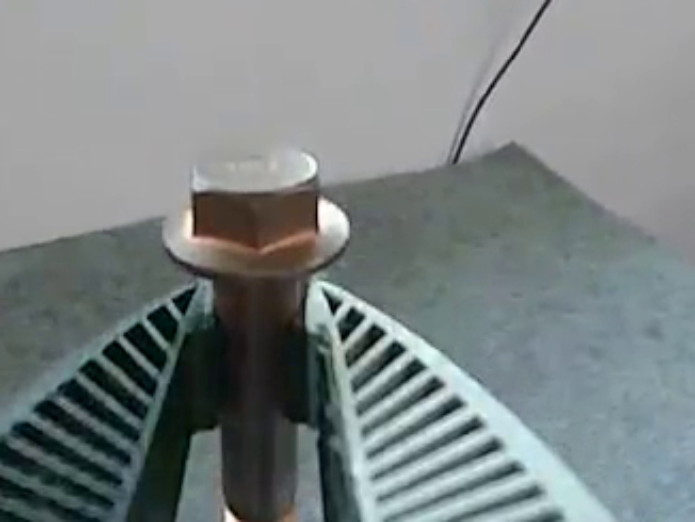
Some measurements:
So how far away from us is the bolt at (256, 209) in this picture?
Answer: That's 4.1 inches.
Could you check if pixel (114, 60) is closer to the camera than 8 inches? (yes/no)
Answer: no
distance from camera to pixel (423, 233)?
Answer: About 24.8 inches from the camera.
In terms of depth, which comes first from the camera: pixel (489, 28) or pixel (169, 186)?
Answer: Pixel (169, 186) is nearer.
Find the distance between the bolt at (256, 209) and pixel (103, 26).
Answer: It comes to 15.6 inches.
